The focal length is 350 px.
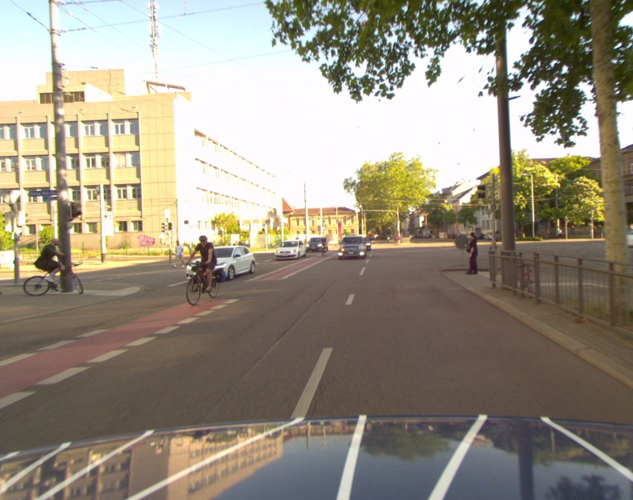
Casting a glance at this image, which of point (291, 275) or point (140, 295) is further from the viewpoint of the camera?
point (291, 275)

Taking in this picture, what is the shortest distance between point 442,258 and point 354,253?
718 centimetres

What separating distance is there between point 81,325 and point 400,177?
62.0m

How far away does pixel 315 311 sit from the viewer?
26.3 ft

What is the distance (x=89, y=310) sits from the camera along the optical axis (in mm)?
11102

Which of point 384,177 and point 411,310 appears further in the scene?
point 384,177

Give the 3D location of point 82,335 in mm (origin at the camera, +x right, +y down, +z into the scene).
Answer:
(-4523, 1676, 7778)

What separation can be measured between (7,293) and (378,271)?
14791 mm

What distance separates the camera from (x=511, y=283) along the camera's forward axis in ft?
23.3

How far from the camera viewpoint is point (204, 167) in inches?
2456

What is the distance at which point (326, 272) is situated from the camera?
16.7 metres

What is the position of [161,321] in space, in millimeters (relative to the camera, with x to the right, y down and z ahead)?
(-3293, 1552, 8367)

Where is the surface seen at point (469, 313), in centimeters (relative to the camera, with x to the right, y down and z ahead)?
(347, 143, 765)

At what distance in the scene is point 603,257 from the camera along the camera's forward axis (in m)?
4.67

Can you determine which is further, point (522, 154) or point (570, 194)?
point (522, 154)

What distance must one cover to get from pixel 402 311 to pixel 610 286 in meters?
4.40

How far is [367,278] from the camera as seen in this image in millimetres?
15332

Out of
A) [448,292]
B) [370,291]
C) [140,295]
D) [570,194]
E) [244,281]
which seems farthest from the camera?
[570,194]

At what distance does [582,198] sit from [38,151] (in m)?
79.5

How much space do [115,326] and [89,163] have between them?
184ft

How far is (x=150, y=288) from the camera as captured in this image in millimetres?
15545

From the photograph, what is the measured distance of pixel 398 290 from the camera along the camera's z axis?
11.5 m

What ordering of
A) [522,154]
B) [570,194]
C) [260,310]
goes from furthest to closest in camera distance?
[522,154] → [570,194] → [260,310]
